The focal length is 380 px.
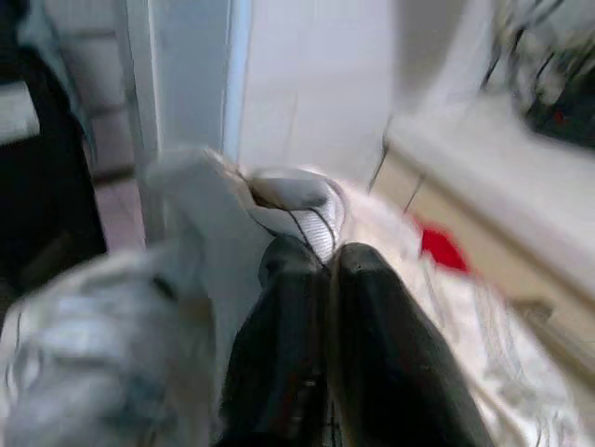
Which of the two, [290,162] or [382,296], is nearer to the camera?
[382,296]

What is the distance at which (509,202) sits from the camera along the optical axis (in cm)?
36.4

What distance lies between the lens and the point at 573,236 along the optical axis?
0.33 meters

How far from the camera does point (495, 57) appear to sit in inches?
20.56

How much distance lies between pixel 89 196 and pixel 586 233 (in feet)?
1.91

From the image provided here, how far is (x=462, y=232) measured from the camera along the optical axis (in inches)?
16.56

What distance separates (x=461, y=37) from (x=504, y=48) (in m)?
0.12

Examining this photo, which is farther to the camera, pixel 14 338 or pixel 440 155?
pixel 440 155

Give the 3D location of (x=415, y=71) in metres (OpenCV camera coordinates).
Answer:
(0.138, -0.173, 0.433)

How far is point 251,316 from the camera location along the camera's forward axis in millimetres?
72

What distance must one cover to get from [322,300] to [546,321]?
15.64 inches

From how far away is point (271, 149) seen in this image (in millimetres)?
366

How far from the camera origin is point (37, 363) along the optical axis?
229 mm

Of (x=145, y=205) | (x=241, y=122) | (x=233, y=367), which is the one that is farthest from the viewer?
(x=145, y=205)

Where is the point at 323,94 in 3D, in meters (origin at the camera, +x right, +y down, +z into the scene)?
(0.026, -0.121, 0.360)

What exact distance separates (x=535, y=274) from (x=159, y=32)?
0.42m

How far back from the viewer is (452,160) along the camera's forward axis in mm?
401

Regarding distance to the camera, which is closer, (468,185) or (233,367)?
(233,367)

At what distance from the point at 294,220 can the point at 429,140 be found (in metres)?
0.36

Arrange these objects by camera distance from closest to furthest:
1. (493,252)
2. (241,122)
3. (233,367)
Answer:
1. (233,367)
2. (241,122)
3. (493,252)

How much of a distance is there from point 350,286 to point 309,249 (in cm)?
1.8

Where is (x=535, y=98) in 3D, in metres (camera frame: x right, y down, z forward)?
(0.331, -0.168, 0.513)

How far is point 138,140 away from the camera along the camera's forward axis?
44.1 cm
